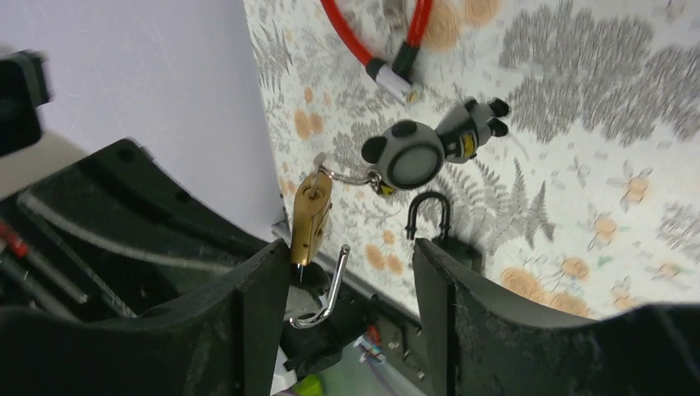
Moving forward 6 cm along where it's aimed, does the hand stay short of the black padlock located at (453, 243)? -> Yes
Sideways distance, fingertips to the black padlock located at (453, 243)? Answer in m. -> Right 0.099 m
